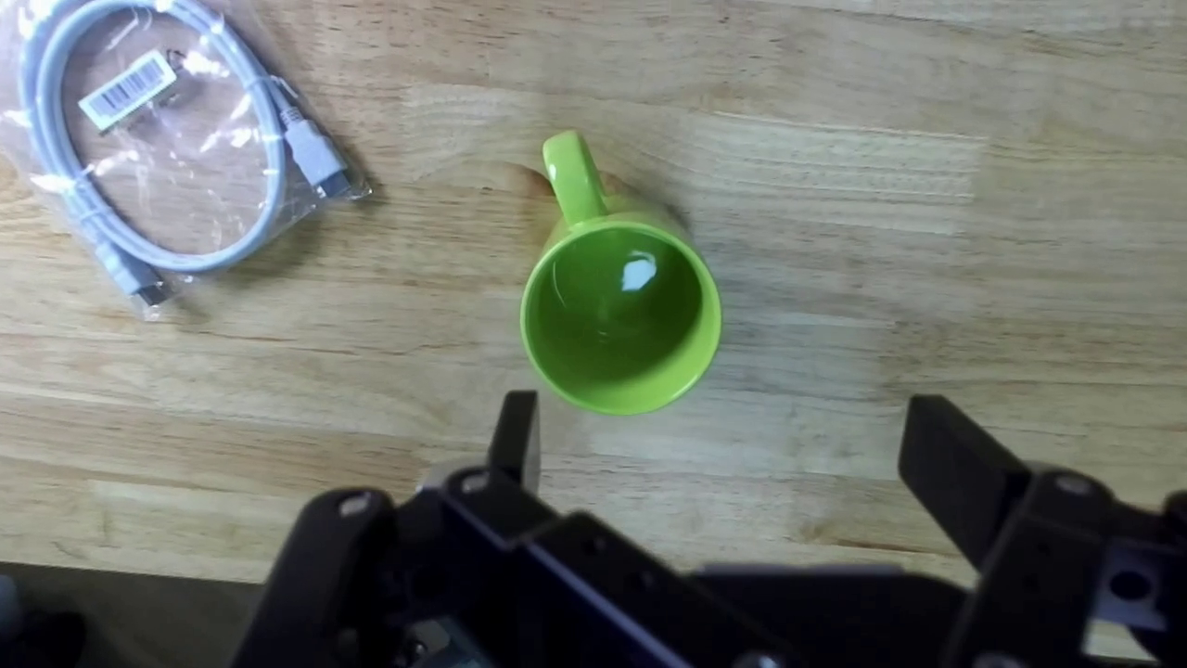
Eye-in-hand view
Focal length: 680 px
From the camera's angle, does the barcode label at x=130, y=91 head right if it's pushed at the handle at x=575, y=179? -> Yes
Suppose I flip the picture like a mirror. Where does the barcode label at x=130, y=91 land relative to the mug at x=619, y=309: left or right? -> Right
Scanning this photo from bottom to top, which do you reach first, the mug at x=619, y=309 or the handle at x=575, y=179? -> The mug
